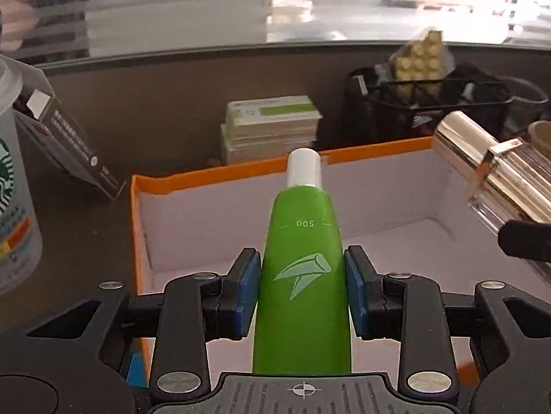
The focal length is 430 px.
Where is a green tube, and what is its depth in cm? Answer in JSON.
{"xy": [303, 307], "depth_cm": 11.3}
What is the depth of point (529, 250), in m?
0.18
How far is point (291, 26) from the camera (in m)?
0.46
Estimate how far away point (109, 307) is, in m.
0.08
